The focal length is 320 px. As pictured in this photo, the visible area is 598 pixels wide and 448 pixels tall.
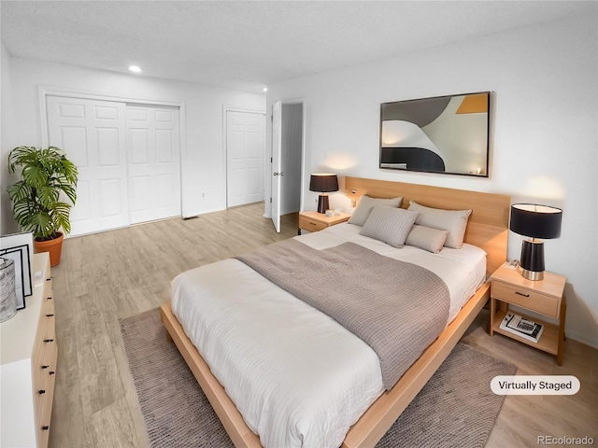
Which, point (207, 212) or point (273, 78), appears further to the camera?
point (207, 212)

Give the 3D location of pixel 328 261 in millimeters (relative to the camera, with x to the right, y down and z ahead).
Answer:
(233, 300, 2557)

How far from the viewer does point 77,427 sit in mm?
1725

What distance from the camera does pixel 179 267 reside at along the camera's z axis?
3.81 m

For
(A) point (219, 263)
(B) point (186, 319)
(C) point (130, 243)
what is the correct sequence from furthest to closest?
(C) point (130, 243) > (A) point (219, 263) > (B) point (186, 319)

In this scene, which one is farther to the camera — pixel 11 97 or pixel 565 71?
pixel 11 97

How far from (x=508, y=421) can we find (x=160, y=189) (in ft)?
18.4

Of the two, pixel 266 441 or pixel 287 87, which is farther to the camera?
pixel 287 87

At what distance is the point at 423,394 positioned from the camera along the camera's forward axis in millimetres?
1965

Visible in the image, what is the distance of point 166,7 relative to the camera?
8.30ft

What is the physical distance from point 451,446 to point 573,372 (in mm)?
1236

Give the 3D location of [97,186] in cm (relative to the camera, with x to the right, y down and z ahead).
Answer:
(-309, -58, 496)

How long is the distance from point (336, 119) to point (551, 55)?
232 centimetres

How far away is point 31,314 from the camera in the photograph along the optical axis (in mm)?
1541

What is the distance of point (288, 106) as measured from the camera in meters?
5.83

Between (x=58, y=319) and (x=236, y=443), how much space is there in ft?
7.15

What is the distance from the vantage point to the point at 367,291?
6.75ft

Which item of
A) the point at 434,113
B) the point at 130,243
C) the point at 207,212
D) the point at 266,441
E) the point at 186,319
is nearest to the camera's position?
the point at 266,441

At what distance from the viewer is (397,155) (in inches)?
143

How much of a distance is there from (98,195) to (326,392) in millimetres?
4999

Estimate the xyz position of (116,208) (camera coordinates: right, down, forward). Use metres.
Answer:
(-2.95, -0.25, 5.21)

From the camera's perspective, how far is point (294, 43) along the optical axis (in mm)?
3270

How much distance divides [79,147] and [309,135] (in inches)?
132
